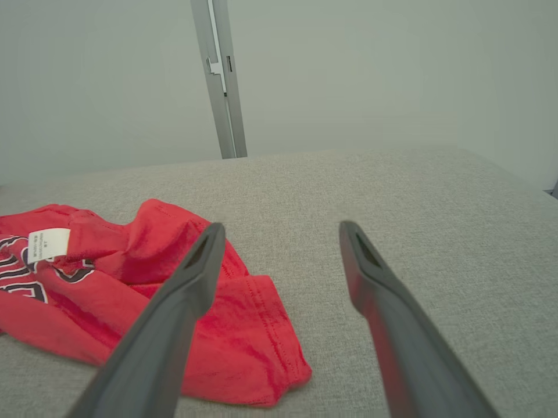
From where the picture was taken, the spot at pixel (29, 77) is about 62.0 cm away.
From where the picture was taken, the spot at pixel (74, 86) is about 63.8 cm away.
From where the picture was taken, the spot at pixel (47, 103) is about 65.2 cm away.
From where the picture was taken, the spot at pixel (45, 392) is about 17.9 cm away.
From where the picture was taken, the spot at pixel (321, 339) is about 20.5 cm away.
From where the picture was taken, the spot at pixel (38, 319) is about 19.8 cm away.
